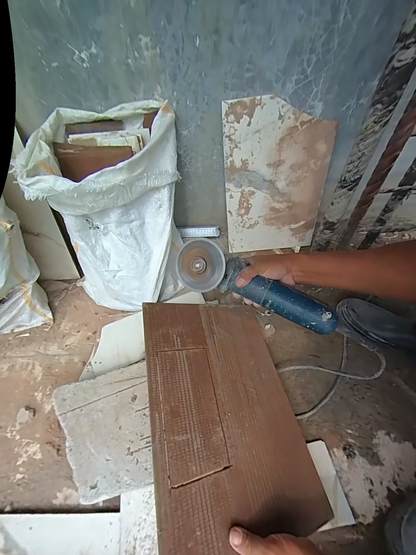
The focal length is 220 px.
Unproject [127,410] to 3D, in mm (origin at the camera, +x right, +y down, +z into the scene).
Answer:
(-156, 256, 425)

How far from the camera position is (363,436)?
0.455m

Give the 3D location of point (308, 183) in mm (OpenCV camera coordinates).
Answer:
(269, -252, 593)

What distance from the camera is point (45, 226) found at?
613 millimetres

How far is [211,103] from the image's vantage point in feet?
1.603

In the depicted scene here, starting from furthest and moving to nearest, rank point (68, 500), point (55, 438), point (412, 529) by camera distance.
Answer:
point (55, 438), point (68, 500), point (412, 529)

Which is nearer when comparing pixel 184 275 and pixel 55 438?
pixel 184 275

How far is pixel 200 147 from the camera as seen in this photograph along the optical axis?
0.563 meters

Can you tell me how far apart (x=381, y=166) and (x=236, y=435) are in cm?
55.3

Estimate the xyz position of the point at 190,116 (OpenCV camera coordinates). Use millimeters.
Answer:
(-41, -369, 505)

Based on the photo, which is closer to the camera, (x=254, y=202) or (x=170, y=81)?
(x=170, y=81)

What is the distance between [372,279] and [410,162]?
0.504 m

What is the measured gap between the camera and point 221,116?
1.648 ft

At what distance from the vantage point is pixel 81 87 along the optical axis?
0.457 m

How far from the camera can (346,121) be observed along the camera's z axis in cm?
51.8

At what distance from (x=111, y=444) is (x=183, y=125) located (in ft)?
2.235

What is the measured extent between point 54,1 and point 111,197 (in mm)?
318

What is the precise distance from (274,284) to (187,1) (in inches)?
19.81

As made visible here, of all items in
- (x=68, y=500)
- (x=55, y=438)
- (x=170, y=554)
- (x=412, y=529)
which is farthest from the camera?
(x=55, y=438)

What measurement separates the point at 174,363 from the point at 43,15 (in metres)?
0.645

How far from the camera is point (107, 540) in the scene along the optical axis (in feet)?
1.245

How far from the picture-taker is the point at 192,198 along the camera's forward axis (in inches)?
26.85

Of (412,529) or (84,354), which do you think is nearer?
(412,529)
